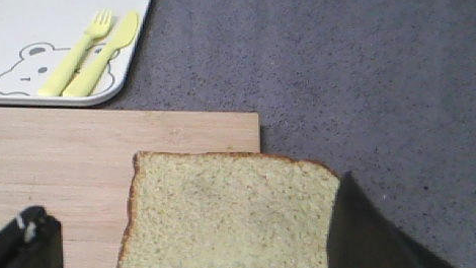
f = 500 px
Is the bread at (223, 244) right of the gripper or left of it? right
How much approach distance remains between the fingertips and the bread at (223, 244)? 0.143 m
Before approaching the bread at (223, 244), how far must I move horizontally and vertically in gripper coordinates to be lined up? right by 0.020 m, down by 0.108 m
